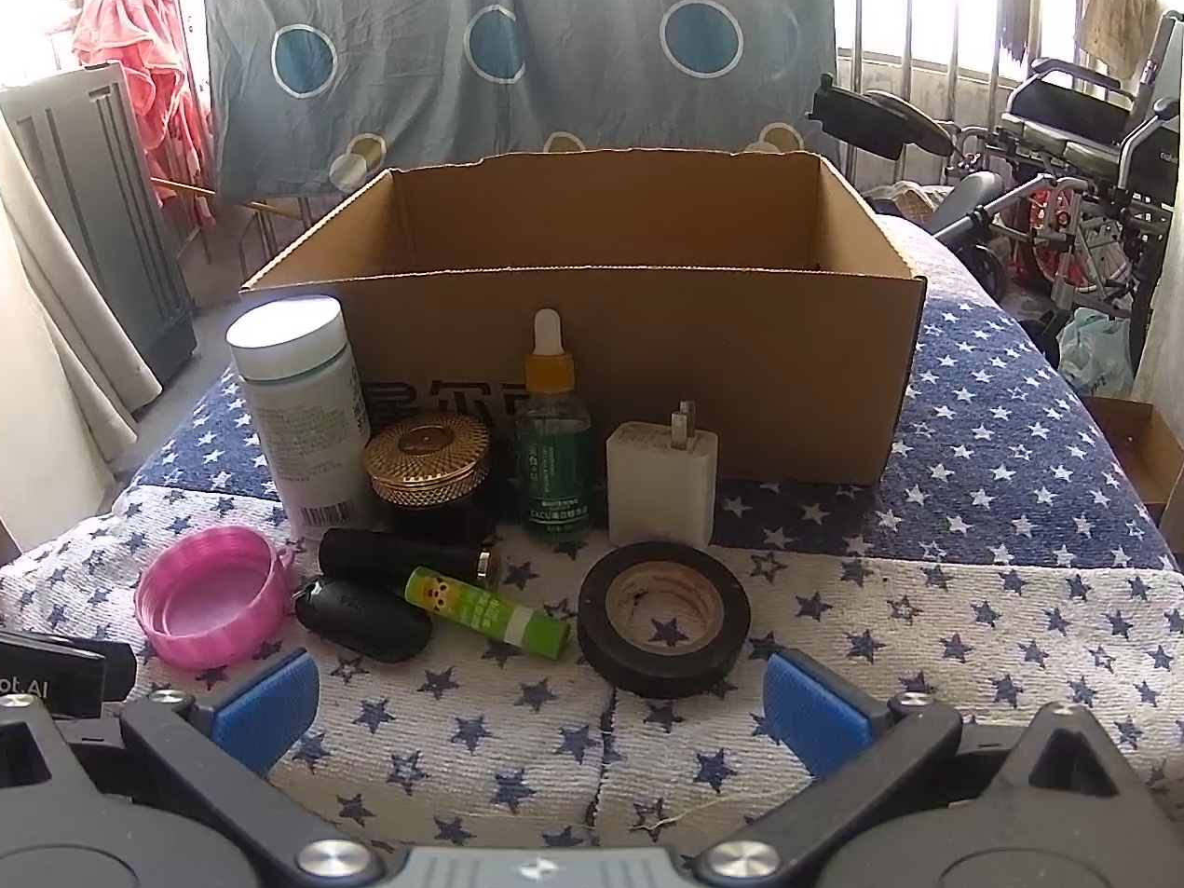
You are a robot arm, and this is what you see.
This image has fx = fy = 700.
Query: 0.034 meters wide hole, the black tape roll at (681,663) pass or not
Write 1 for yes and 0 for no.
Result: 0
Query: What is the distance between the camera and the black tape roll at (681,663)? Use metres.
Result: Depth: 0.248 meters.
